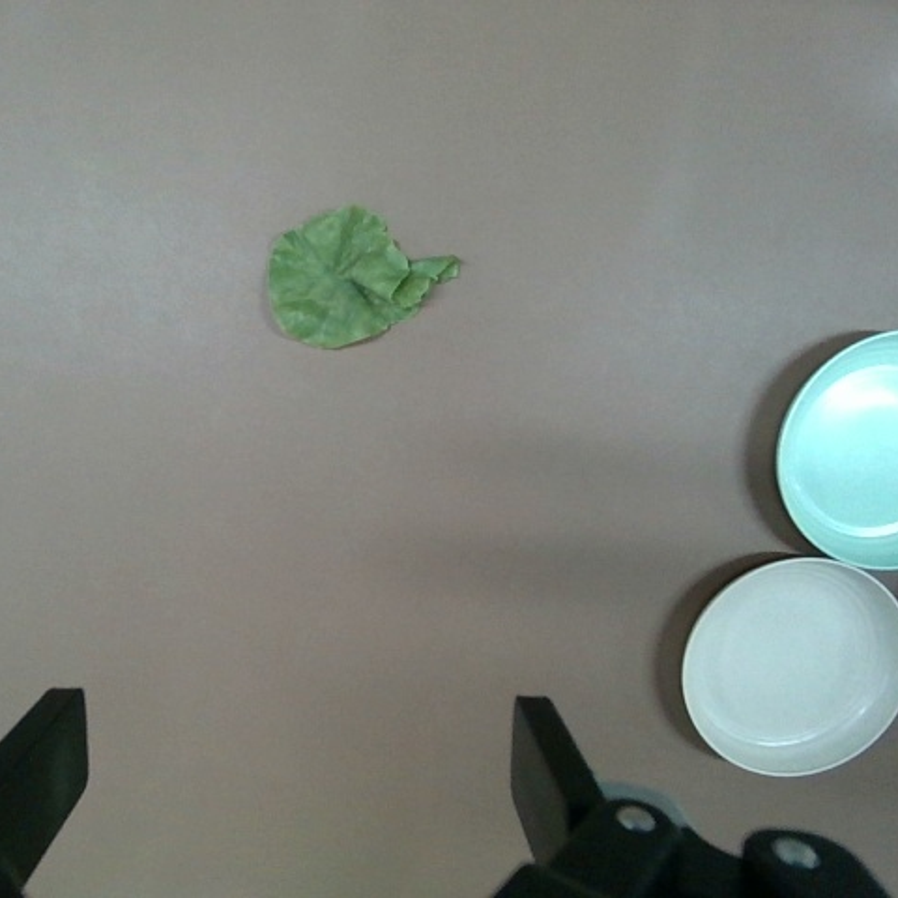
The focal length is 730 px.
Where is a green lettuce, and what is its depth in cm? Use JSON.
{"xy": [347, 285], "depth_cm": 57.8}
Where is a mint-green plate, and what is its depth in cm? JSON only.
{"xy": [857, 448], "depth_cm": 60.1}
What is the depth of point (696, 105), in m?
0.57
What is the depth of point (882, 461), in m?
0.60
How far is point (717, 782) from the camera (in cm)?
65.4
